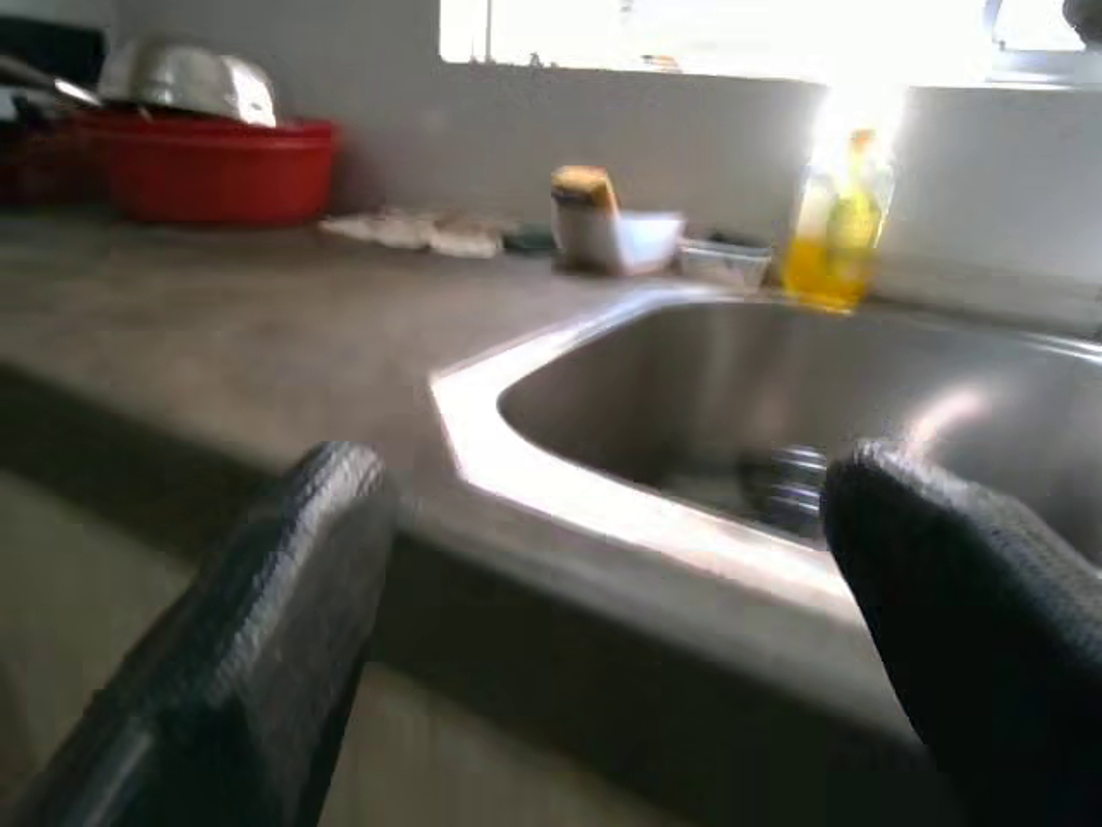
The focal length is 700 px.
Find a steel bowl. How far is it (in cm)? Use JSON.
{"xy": [159, 73], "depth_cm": 76.7}
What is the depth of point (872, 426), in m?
0.65
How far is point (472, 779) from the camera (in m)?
0.27
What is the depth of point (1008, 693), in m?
0.07
